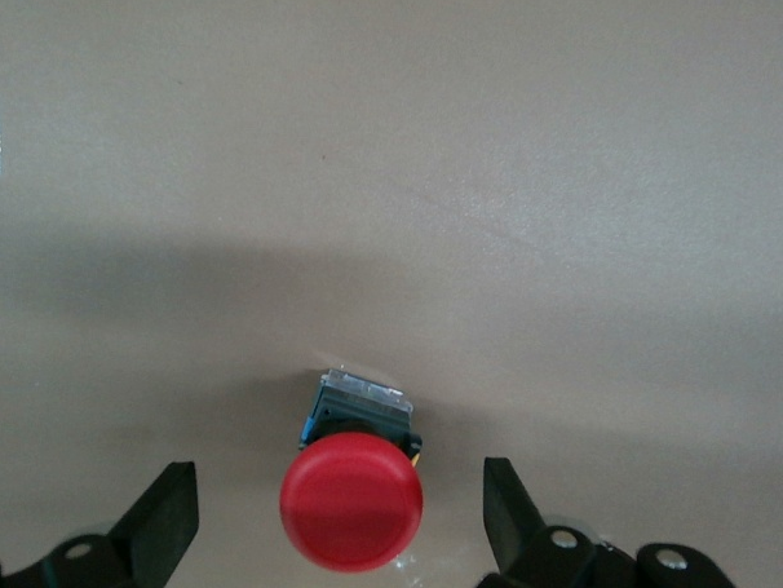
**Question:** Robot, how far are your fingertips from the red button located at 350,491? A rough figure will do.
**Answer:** About 0.03 m straight-line.

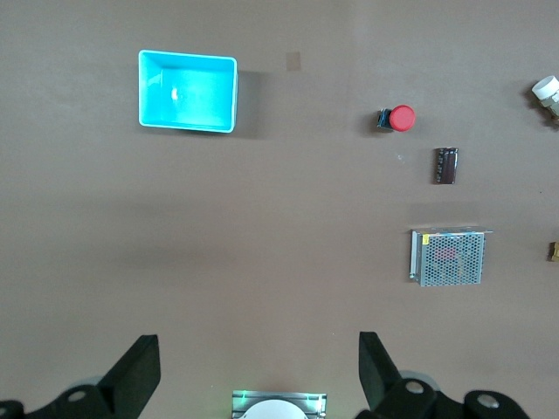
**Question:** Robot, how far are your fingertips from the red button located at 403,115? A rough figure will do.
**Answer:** About 0.44 m straight-line.

